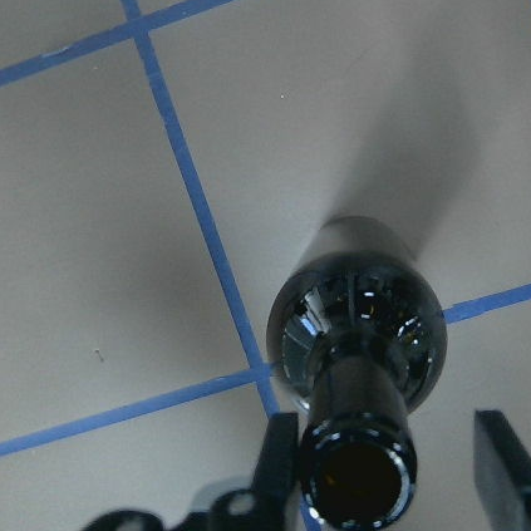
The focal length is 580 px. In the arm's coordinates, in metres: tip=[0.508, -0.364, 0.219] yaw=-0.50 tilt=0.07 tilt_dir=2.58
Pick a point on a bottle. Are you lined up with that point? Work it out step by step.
Bottle: at (355, 323)
Where the gripper would land: (387, 443)
Gap right in the image ≈ -0.012 m
Gap up in the image ≈ 0.021 m
Image right, in the arm's axes = (cos(yaw), sin(yaw)) = (cos(-0.50), sin(-0.50)) = (0.878, -0.479)
Image up, in the arm's axes = (-sin(yaw), cos(yaw)) = (0.479, 0.878)
Move = gap right · image right + gap up · image up = -0.012 · (0.878, -0.479) + 0.021 · (0.479, 0.878) = (0.000, 0.024) m
New position = tip + move = (0.508, -0.364) + (0.000, 0.024) = (0.508, -0.340) m
Distance to move = √(0.000² + 0.024²) = 0.024 m
Lined up (within 0.02 m)? 0.024 ≥ 0.02, so no
